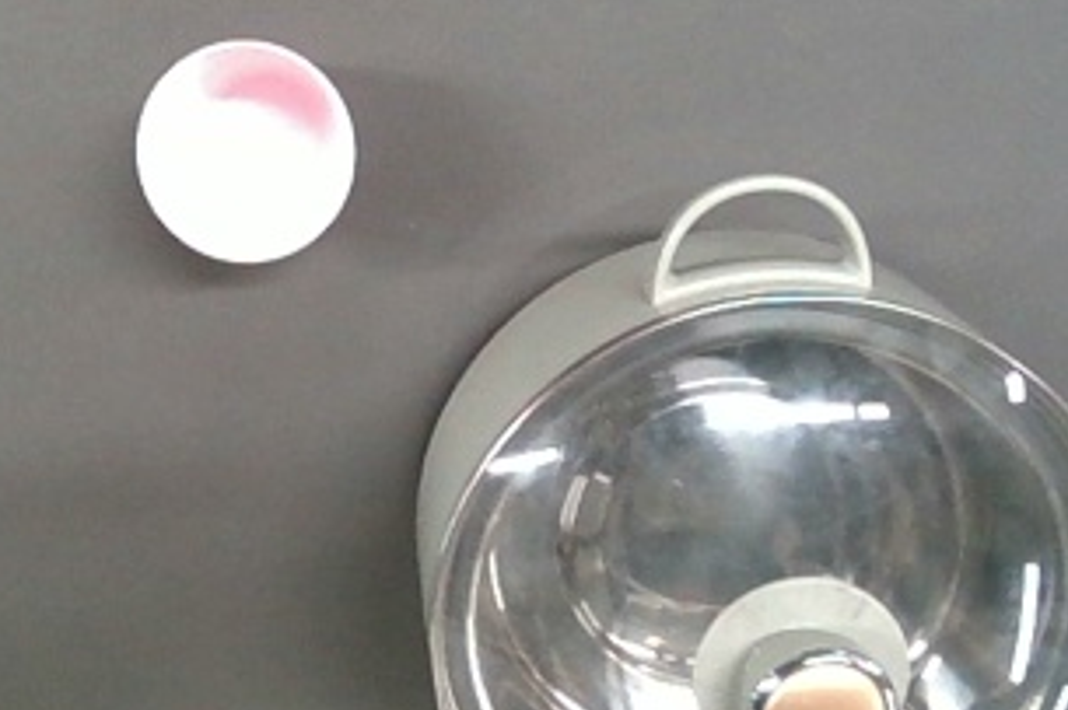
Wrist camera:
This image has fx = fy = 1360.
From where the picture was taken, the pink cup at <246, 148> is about 52.2cm away.
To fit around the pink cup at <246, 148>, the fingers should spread 8.0cm.
